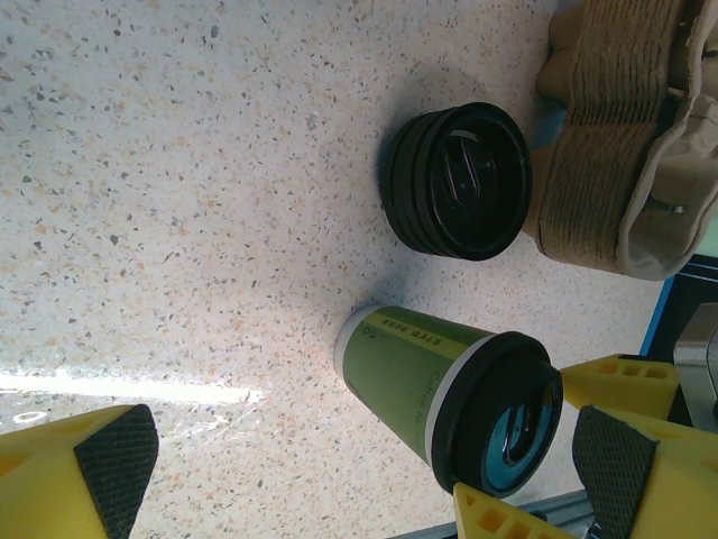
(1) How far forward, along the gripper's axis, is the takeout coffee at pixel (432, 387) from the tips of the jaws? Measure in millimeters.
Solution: 91 mm.
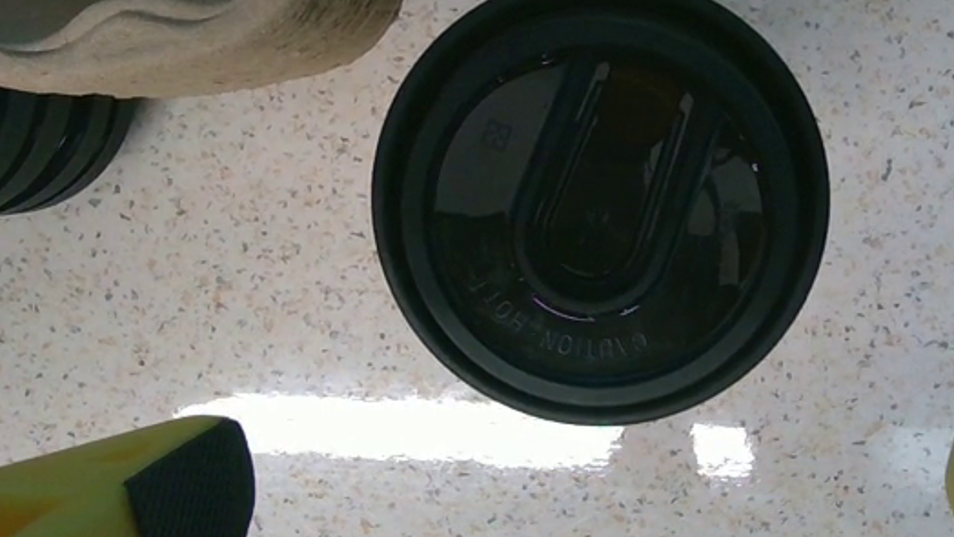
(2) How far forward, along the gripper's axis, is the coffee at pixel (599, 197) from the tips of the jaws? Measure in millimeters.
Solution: 44 mm.
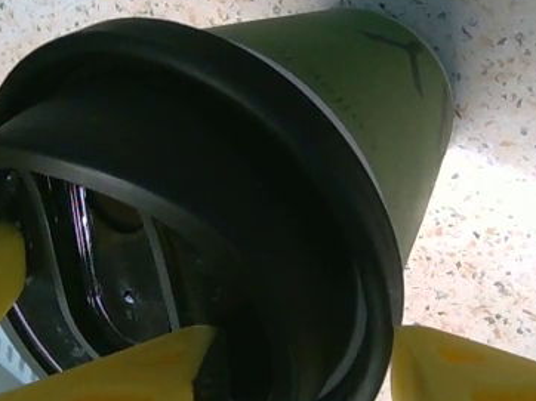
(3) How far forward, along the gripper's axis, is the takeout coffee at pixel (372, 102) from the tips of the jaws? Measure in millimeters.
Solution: 36 mm.
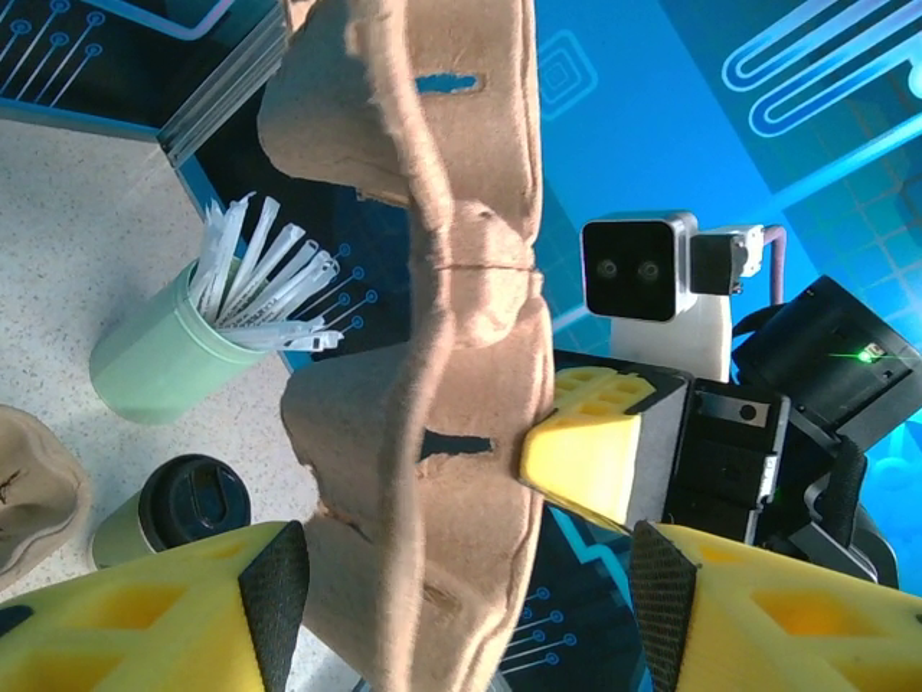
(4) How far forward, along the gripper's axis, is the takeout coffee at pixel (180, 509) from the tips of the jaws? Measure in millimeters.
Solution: 235 mm.
